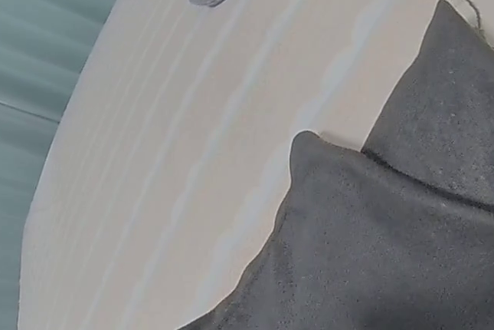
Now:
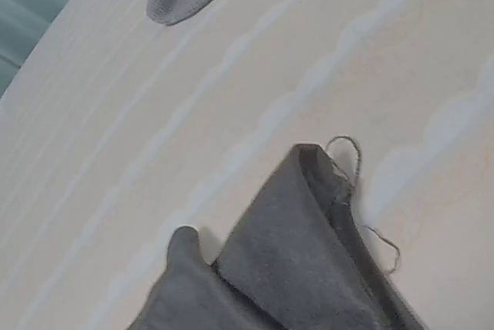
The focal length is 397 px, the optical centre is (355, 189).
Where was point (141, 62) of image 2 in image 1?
[195, 47]
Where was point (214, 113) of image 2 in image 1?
[296, 46]
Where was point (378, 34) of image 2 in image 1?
out of view
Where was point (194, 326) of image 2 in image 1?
[340, 232]
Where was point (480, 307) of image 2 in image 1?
out of view
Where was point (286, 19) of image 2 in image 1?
out of view
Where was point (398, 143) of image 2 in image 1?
out of view
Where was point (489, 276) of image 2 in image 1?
out of view
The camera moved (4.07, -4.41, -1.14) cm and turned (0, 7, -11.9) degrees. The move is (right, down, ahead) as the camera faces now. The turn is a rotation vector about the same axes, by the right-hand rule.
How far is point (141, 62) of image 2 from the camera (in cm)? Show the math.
Match in image 1: (195, 47)
Lens distortion: too large to triangulate
Estimated depth ≈ 32.5 cm
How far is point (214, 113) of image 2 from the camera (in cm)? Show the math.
Match in image 1: (296, 46)
Lens distortion: too large to triangulate
Estimated depth ≈ 22.4 cm
